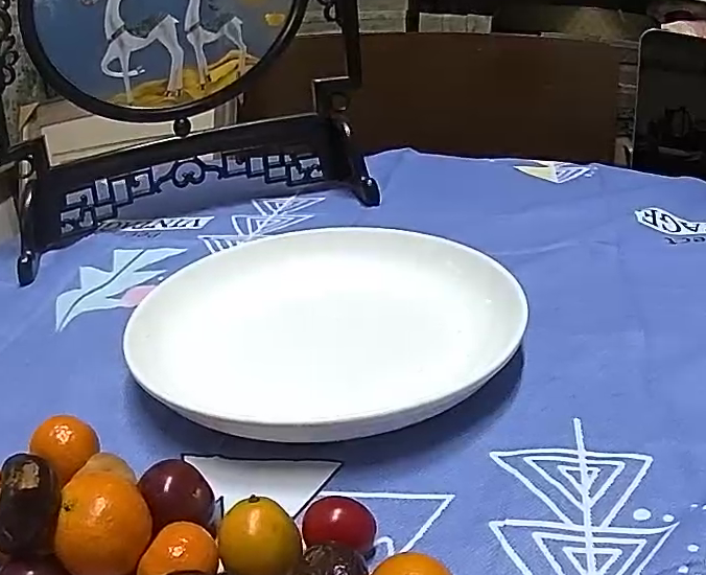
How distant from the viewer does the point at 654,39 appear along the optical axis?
114.6 cm

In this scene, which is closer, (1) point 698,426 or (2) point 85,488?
(2) point 85,488

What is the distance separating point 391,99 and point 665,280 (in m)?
1.02

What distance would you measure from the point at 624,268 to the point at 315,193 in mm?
376

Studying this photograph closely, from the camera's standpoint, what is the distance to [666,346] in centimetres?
40.4

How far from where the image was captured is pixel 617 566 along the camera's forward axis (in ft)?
0.81

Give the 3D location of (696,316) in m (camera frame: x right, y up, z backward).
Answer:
(0.256, -0.011, -0.438)

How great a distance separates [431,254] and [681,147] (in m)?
0.98

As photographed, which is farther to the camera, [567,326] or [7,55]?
[7,55]

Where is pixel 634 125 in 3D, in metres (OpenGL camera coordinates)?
(0.568, 0.363, -1.233)

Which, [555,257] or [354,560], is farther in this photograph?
[555,257]

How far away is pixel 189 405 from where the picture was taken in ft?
1.06

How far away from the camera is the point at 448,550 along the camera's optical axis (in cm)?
26.7

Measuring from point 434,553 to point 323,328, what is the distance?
209 mm

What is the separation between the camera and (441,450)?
0.33 meters

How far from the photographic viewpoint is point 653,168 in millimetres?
1247

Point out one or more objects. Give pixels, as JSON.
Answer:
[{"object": "white plate", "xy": [328, 401]}]

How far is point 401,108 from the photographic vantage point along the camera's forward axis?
141.8 centimetres
